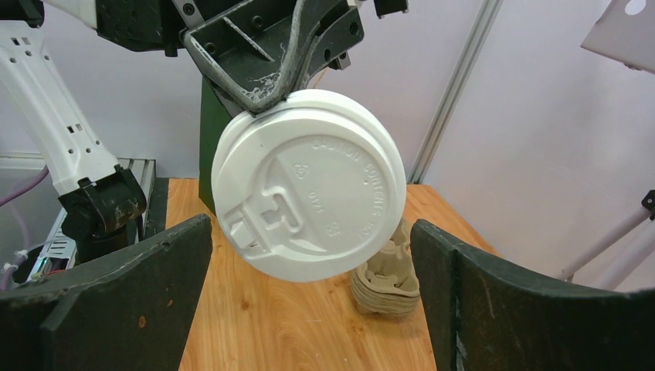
remaining stroke from the gripper tips to the lid located at [309, 185] = 5 millimetres
